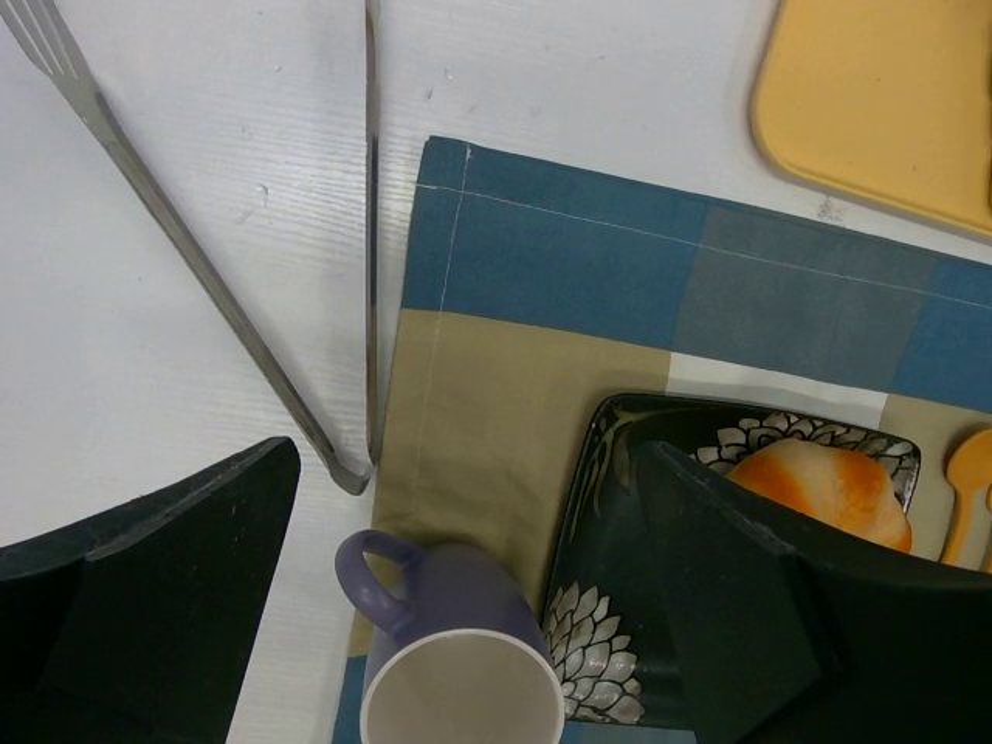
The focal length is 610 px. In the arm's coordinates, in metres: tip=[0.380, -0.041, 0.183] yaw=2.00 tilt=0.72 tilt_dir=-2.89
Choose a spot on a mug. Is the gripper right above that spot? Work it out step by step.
Mug: at (459, 670)
Where the gripper would land: (430, 359)
Error right in the picture ≈ 0.011 m
Error up in the picture ≈ -0.158 m
Picture right, in the arm's axes = (cos(yaw), sin(yaw)) = (cos(2.00), sin(2.00)) = (-0.416, 0.909)
Picture up, in the arm's axes = (-sin(yaw), cos(yaw)) = (-0.909, -0.416)
Move = error right × picture right + error up × picture up = 0.011 × (-0.416, 0.909) + (-0.158) × (-0.909, -0.416) = (0.139, 0.076) m
Target = tip + move = (0.380, -0.041) + (0.139, 0.076) = (0.519, 0.035) m
Length of the move = √(0.139² + 0.076²) = 0.158 m
Lined up (within 0.02 m)? 0.158 ≥ 0.02, so no
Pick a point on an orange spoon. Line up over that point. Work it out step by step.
Orange spoon: at (966, 461)
Where the gripper would land: (430, 359)
Error right in the picture ≈ 0.311 m
Error up in the picture ≈ -0.063 m
Picture right, in the arm's axes = (cos(yaw), sin(yaw)) = (cos(2.00), sin(2.00)) = (-0.416, 0.909)
Picture up, in the arm's axes = (-sin(yaw), cos(yaw)) = (-0.909, -0.416)
Move = error right × picture right + error up × picture up = 0.311 × (-0.416, 0.909) + (-0.063) × (-0.909, -0.416) = (-0.072, 0.309) m
Target = tip + move = (0.380, -0.041) + (-0.072, 0.309) = (0.308, 0.268) m
Length of the move = √((-0.072)² + 0.309²) = 0.317 m
Lined up to begin with (within 0.02 m)? 0.317 ≥ 0.02, so no
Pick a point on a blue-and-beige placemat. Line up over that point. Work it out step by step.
Blue-and-beige placemat: at (566, 287)
Where the gripper would land: (430, 359)
Error right in the picture ≈ 0.069 m
Error up in the picture ≈ 0.036 m
Picture right, in the arm's axes = (cos(yaw), sin(yaw)) = (cos(2.00), sin(2.00)) = (-0.416, 0.909)
Picture up, in the arm's axes = (-sin(yaw), cos(yaw)) = (-0.909, -0.416)
Move = error right × picture right + error up × picture up = 0.069 × (-0.416, 0.909) + 0.036 × (-0.909, -0.416) = (-0.061, 0.048) m
Target = tip + move = (0.380, -0.041) + (-0.061, 0.048) = (0.319, 0.007) m
Length of the move = √((-0.061)² + 0.048²) = 0.078 m
Lined up to begin with (within 0.02 m)? 0.078 ≥ 0.02, so no
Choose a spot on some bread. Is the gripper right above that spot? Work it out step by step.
Bread: at (839, 487)
Where the gripper would land: (430, 359)
Error right in the picture ≈ 0.196 m
Error up in the picture ≈ -0.059 m
Picture right, in the arm's axes = (cos(yaw), sin(yaw)) = (cos(2.00), sin(2.00)) = (-0.416, 0.909)
Picture up, in the arm's axes = (-sin(yaw), cos(yaw)) = (-0.909, -0.416)
Move = error right × picture right + error up × picture up = 0.196 × (-0.416, 0.909) + (-0.059) × (-0.909, -0.416) = (-0.028, 0.203) m
Target = tip + move = (0.380, -0.041) + (-0.028, 0.203) = (0.352, 0.162) m
Length of the move = √((-0.028)² + 0.203²) = 0.205 m
Lined up (within 0.02 m)? 0.205 ≥ 0.02, so no
